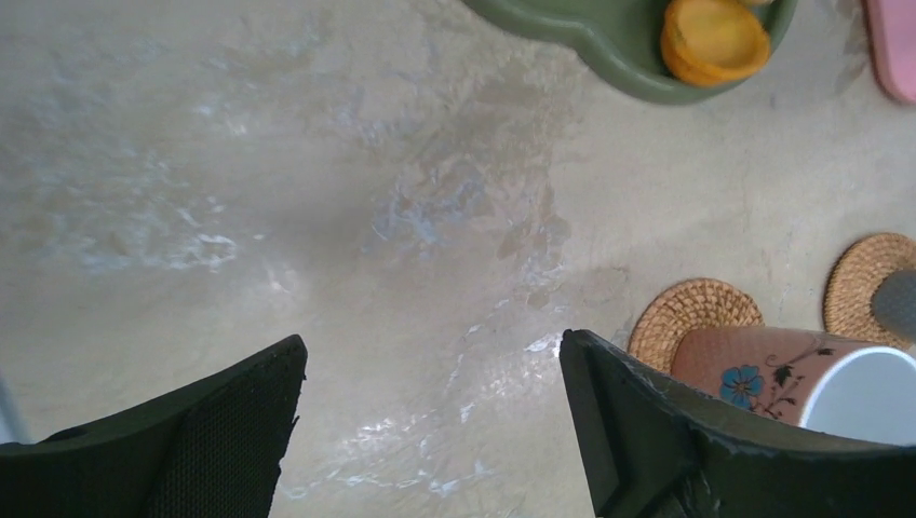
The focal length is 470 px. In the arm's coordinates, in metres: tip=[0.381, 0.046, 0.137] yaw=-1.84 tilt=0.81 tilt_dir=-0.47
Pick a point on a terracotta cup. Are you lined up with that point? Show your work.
Terracotta cup: pixel (822, 382)
Going straight down, the gripper lands at: (408, 297)
Gap right in the image ≈ 0.168 m
Gap up in the image ≈ -0.028 m
Image right, in the arm's axes = (cos(yaw), sin(yaw)) = (cos(-1.84), sin(-1.84)) = (-0.266, -0.964)
Image up, in the arm's axes = (-sin(yaw), cos(yaw)) = (0.964, -0.266)
Move = gap right * image right + gap up * image up = 0.168 * (-0.266, -0.964) + (-0.028) * (0.964, -0.266) = (-0.072, -0.155) m
Target = tip + move = (0.381, 0.046) + (-0.072, -0.155) = (0.309, -0.109) m
Length of the move = sqrt((-0.072)^2 + (-0.155)^2) = 0.171 m
Lined up (within 0.02 m)? 0.171 >= 0.02, so no
